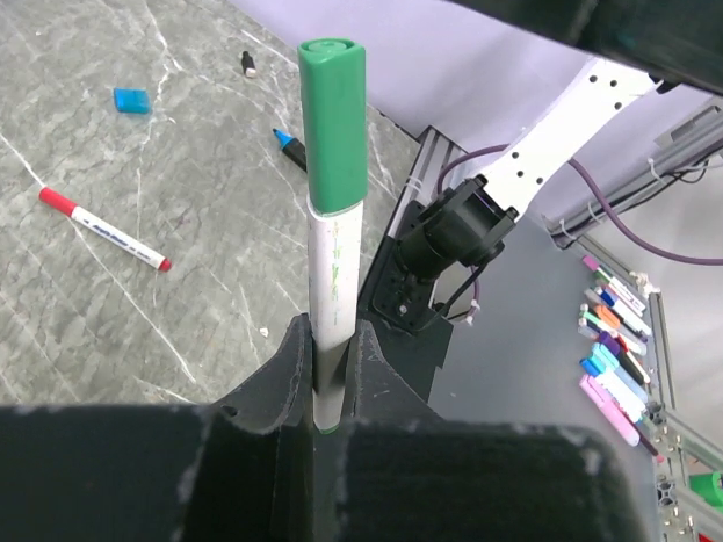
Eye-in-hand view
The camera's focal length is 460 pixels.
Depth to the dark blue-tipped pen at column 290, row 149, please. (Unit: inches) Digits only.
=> 22.0
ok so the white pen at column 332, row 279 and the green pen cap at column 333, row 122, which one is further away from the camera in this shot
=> white pen
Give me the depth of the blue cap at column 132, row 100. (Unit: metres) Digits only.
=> 0.477
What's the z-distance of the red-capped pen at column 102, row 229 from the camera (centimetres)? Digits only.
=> 39.9
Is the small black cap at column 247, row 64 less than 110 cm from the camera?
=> yes
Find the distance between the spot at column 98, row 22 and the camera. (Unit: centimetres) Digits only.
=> 51.6
